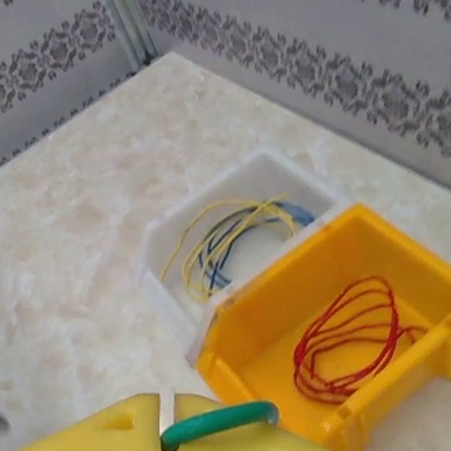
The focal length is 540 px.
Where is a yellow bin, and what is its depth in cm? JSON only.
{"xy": [258, 326], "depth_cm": 42.6}
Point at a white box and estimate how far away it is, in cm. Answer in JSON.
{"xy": [266, 175], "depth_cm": 50.6}
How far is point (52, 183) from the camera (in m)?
0.736
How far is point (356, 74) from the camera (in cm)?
51.1
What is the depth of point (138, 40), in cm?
89.1
